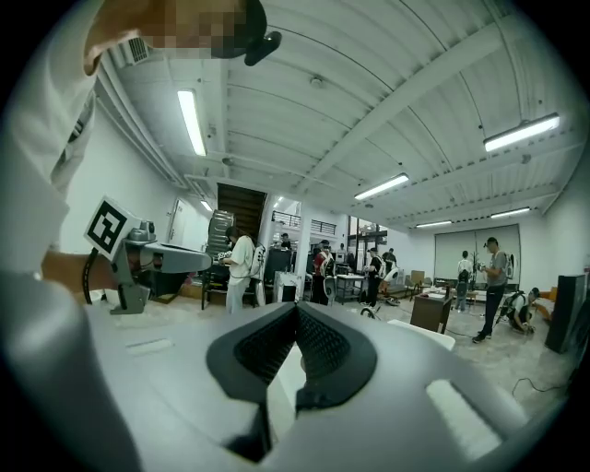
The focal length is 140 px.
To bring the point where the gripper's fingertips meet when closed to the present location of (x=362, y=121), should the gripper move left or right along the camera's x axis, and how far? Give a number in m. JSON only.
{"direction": "right", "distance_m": 0.776}

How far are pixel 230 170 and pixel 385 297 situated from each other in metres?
5.643

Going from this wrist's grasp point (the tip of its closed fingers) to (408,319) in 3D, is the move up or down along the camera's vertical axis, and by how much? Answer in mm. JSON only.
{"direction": "down", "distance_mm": 1840}

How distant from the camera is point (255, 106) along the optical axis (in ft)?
4.227

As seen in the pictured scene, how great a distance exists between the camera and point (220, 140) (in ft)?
5.350

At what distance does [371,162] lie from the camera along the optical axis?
2012mm

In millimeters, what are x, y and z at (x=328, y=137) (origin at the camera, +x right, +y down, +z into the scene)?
(440, -1347, 1707)

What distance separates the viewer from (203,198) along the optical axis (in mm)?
3919

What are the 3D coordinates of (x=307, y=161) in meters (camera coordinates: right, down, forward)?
(0.182, -1.294, 2.338)

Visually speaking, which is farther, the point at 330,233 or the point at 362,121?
the point at 330,233

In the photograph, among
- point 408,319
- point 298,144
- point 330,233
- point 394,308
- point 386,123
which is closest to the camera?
point 386,123

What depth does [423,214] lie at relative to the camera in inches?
136.49

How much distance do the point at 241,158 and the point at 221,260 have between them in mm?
1610

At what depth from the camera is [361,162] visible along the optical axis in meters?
2.079

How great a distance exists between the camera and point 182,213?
3.711m

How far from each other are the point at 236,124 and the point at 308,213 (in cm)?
240.3

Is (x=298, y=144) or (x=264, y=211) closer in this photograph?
(x=298, y=144)

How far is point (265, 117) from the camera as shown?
4.783 ft

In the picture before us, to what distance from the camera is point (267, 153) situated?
221.1 centimetres

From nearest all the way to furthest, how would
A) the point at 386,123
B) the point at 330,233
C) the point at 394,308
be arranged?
the point at 386,123
the point at 394,308
the point at 330,233

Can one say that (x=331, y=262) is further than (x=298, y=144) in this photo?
Yes

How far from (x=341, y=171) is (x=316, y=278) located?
86.36 inches

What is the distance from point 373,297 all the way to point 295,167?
11.871 ft

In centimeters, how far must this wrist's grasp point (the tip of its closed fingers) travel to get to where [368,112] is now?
196.6

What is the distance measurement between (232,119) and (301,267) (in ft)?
10.028

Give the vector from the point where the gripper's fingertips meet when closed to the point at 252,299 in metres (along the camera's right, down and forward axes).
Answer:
(-0.924, 1.299, 2.534)

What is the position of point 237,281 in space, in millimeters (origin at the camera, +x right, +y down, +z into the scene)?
(-716, 575, 1541)
